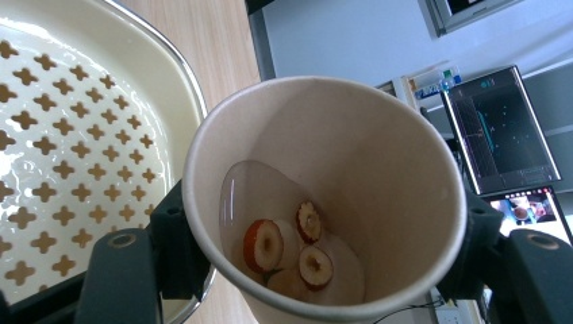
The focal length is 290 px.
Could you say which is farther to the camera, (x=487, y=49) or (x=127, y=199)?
(x=487, y=49)

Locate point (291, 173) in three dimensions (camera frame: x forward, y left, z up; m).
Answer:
(0.132, -0.002, -0.005)

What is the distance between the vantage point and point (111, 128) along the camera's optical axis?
0.455ft

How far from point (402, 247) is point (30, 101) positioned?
0.15 metres

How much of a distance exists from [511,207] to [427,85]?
70.7 cm

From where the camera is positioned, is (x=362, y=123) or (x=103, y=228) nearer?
(x=362, y=123)

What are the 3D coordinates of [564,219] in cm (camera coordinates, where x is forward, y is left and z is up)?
(129.1, -123.0, -25.5)

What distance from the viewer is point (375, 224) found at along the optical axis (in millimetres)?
114

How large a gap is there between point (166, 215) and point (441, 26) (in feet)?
4.78

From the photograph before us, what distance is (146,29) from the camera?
0.456 ft

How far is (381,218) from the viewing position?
10.8cm

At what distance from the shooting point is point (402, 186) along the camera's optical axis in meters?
0.09

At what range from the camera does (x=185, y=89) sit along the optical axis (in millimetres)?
155

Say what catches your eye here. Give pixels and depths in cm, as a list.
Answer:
- strainer (61, 135): 12.0 cm
- cup (377, 155): 10.3 cm

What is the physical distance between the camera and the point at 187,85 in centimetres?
15.4

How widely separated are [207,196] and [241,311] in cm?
27.7

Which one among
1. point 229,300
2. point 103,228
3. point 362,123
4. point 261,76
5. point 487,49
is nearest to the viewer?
point 362,123

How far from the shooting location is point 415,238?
0.276 feet
